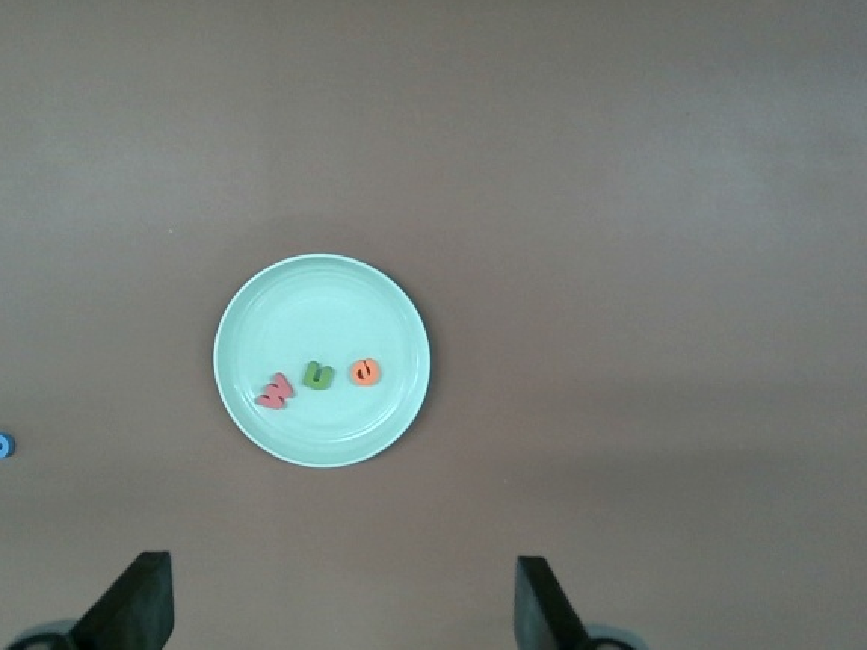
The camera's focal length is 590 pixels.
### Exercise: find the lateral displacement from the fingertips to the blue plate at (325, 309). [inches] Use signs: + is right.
-1.7

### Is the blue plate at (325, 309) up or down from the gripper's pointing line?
up

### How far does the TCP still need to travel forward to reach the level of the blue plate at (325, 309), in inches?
15.5

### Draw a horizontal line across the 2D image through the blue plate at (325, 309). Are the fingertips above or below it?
below

